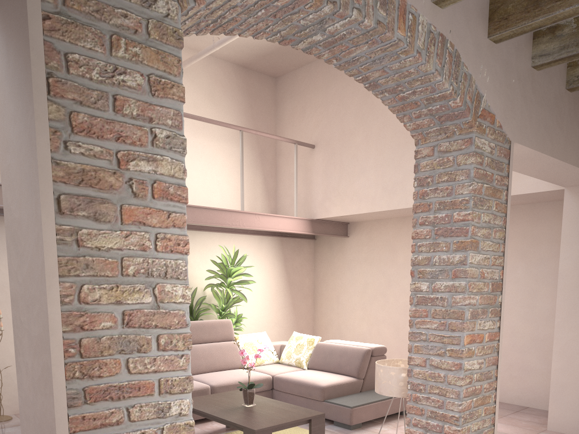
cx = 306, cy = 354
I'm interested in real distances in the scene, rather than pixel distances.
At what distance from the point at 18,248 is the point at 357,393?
4.16 meters

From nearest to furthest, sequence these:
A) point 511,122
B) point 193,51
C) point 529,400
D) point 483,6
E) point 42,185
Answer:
point 42,185 < point 483,6 < point 511,122 < point 529,400 < point 193,51

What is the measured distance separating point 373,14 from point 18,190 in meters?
1.61

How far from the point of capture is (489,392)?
3.23 m

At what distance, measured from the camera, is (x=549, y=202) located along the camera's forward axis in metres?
5.40

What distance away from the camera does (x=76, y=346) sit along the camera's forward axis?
148 cm

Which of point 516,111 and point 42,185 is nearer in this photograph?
point 42,185

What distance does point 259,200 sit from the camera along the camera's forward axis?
7354mm

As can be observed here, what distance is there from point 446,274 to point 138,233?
76.9 inches

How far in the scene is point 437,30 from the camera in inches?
97.2

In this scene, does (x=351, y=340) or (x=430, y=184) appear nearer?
(x=430, y=184)

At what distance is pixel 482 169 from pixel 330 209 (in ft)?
13.3

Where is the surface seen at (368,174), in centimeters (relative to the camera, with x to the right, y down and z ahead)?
(76, -220, 626)

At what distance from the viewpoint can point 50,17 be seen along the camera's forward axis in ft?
4.40

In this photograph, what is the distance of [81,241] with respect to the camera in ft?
4.76

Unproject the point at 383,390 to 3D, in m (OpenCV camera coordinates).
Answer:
(0.52, 0.25, 3.50)

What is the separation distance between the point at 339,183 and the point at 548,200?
8.33 ft

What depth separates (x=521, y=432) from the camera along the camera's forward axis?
4.82m

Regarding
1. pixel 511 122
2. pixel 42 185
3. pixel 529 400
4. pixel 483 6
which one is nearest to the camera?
pixel 42 185

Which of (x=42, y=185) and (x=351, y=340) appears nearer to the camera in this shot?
(x=42, y=185)

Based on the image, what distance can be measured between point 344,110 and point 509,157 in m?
3.95

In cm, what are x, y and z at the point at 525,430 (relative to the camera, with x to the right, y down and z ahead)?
(207, 73, 486)

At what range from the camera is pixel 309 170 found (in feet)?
23.0
